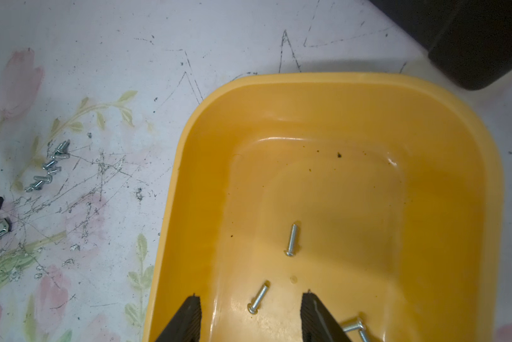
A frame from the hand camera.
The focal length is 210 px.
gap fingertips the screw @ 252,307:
8.9 cm.
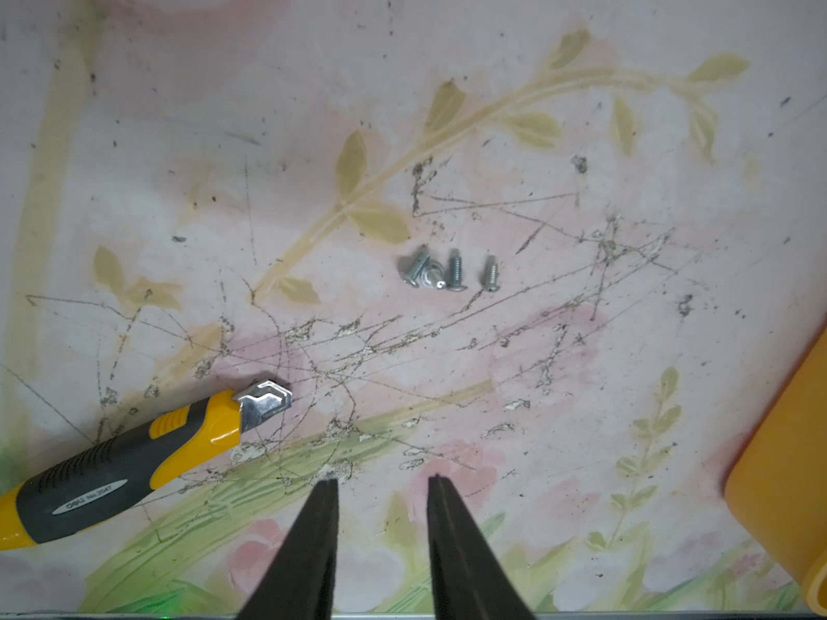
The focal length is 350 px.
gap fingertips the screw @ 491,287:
11.4 cm.
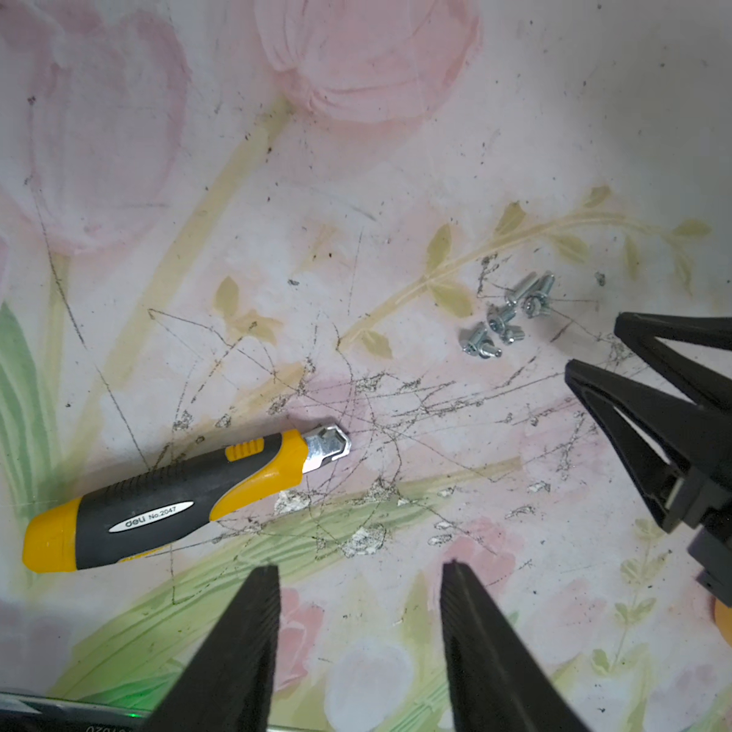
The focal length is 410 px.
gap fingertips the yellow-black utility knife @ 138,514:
14.6 cm.
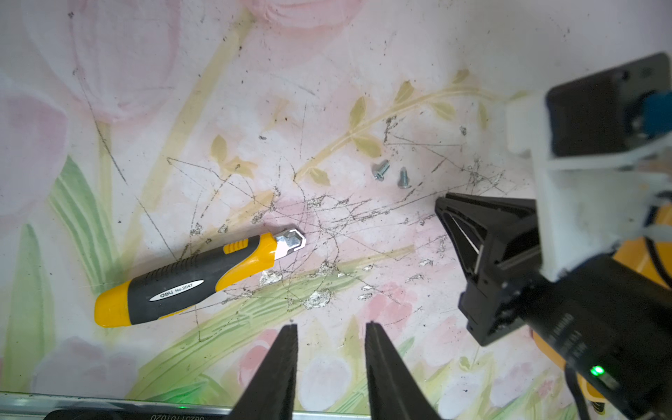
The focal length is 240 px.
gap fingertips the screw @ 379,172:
14.9 cm.
